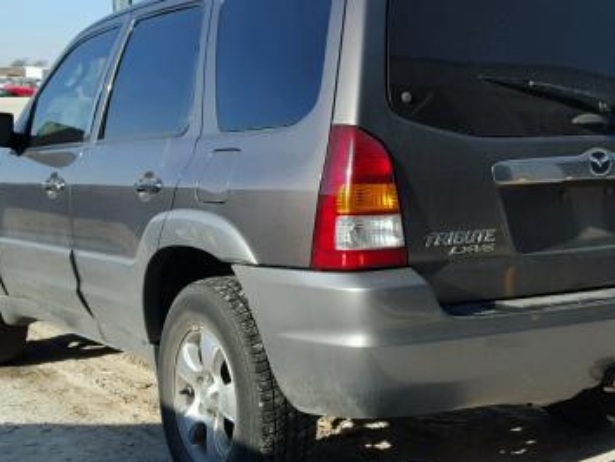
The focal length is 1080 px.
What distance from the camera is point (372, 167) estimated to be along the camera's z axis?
340 centimetres

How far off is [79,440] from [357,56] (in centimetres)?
246

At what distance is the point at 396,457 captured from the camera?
4695 mm

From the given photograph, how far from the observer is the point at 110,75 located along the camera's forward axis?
201 inches

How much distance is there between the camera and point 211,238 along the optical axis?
391cm

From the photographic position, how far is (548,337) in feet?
11.6

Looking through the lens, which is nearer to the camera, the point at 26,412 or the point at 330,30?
the point at 330,30

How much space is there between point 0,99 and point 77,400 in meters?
74.4

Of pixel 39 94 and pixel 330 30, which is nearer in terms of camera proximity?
pixel 330 30

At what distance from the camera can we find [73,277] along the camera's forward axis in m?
5.13

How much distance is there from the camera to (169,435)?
4329 mm

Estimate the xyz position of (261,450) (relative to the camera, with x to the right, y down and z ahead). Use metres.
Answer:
(-0.16, 0.76, 3.77)

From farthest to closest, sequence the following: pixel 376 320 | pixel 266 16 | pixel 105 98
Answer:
pixel 105 98 > pixel 266 16 > pixel 376 320

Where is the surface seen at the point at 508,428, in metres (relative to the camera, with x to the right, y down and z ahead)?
(0.95, 0.94, 5.09)

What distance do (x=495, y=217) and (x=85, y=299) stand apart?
2.25 m

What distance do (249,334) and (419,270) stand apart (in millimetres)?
697

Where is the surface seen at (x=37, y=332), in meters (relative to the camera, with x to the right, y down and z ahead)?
(-1.81, 0.68, 7.42)

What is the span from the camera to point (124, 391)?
5.88 m

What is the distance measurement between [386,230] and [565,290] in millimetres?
740

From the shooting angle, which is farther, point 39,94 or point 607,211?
point 39,94

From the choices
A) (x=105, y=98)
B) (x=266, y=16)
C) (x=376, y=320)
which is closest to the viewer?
(x=376, y=320)

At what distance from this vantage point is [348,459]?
15.4 feet

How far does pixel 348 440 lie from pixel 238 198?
5.28 ft
